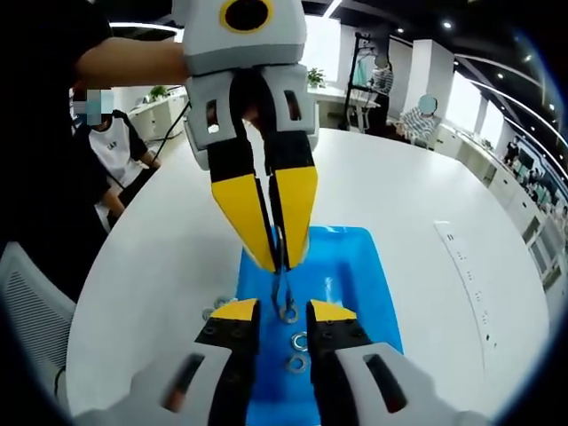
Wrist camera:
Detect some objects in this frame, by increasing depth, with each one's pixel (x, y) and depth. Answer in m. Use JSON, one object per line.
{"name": "blue plastic tray", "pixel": [342, 266], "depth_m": 0.199}
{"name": "green potted plant", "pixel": [315, 77], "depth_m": 2.252}
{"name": "green potted plant", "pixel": [157, 92], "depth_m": 2.255}
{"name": "white cabinet", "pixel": [153, 121], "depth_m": 2.378}

